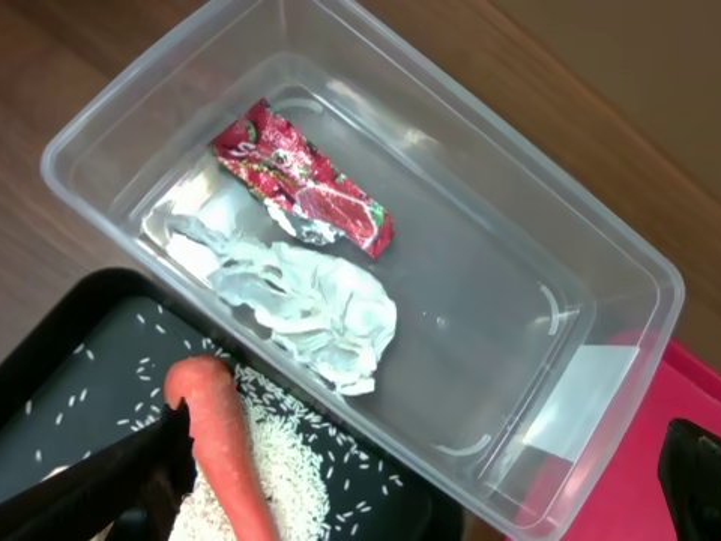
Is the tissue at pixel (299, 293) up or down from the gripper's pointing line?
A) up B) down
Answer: B
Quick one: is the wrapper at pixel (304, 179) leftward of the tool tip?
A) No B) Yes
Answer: B
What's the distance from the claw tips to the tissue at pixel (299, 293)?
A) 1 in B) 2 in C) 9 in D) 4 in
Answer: C
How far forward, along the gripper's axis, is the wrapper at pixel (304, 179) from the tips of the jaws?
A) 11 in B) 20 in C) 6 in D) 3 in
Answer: A
